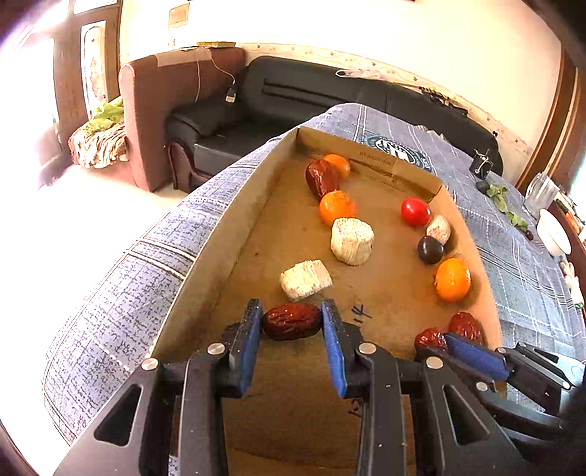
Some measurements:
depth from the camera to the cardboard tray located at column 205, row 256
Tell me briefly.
0.111 m, roughly.
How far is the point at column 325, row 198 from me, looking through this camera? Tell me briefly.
0.173 m or so.
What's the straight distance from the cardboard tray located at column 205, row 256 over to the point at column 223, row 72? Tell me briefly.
roughly 1.635 m
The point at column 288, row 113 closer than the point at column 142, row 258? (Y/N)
N
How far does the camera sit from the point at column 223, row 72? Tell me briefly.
Around 1.147 m.
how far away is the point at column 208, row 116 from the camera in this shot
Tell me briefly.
Somewhere near 1.076 m.
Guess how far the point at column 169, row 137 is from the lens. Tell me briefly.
Depth: 1.122 m.
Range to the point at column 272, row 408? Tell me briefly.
Close to 0.094 m.
